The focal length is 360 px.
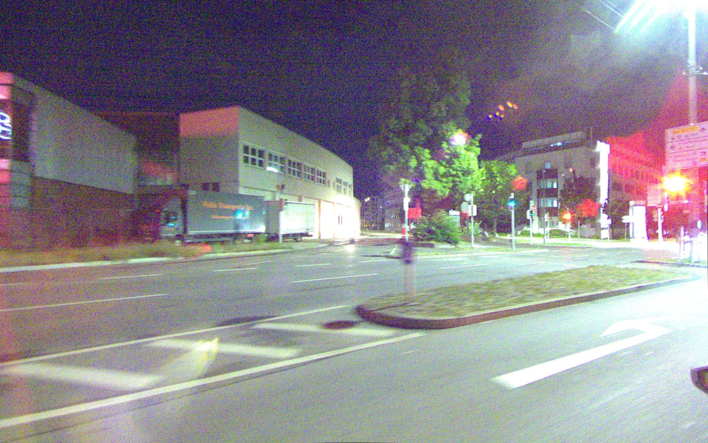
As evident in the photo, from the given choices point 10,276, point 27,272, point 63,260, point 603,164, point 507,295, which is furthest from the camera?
point 603,164

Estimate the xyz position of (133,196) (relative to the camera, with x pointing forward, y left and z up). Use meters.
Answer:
(33.62, 20.71, 2.42)

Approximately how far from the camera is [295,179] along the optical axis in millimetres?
40895

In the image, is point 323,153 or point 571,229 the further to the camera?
point 571,229

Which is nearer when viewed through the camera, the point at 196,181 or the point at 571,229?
the point at 196,181

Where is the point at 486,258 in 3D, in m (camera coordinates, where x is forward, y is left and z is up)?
(16.55, -5.91, -1.50)

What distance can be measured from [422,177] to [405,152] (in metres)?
3.33

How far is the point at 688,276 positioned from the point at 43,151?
32.6 meters

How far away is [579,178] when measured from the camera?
6412 centimetres

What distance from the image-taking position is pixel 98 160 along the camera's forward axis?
28.6 metres

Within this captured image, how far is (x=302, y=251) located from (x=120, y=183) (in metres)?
21.7

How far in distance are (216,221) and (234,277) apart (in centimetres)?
1738

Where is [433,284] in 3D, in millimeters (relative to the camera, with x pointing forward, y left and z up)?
(8135, -1729, -1290)

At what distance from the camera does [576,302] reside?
7.10 meters

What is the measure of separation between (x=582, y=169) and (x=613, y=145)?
21.1m

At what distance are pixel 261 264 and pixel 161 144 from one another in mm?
30968

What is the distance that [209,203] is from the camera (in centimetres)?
2514

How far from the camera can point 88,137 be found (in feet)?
90.0

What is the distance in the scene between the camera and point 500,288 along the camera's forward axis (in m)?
7.54

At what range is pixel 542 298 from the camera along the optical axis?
264 inches

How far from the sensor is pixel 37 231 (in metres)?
22.5

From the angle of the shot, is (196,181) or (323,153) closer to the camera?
(196,181)

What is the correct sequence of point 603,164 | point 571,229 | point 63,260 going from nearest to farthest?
point 63,260
point 571,229
point 603,164
